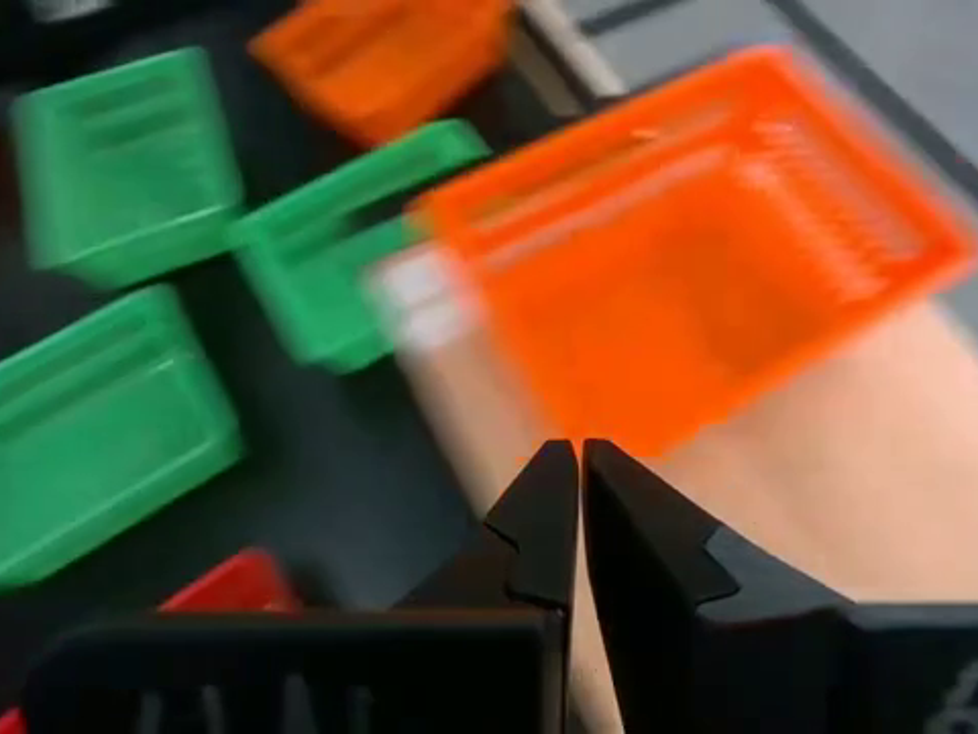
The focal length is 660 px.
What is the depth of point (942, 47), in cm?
153.3
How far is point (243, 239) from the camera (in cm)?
41.8
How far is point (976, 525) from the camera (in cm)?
29.0
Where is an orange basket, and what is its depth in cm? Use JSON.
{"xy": [375, 60], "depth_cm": 51.3}
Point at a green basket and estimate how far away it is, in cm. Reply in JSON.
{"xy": [53, 449], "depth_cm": 40.2}
